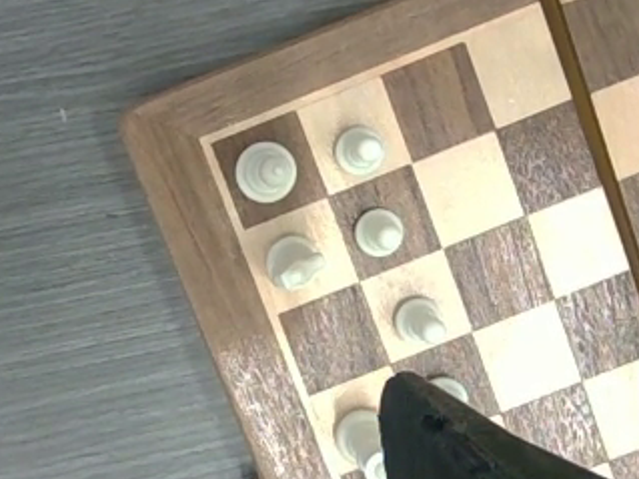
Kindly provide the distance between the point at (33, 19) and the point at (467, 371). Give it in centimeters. 19.5 cm
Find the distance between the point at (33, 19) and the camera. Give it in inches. 11.8 in
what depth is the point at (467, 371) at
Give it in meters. 0.305 m
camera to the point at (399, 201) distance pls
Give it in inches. 11.7 in
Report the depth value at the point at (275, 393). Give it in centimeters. 29.6 cm
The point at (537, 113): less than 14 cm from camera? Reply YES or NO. NO
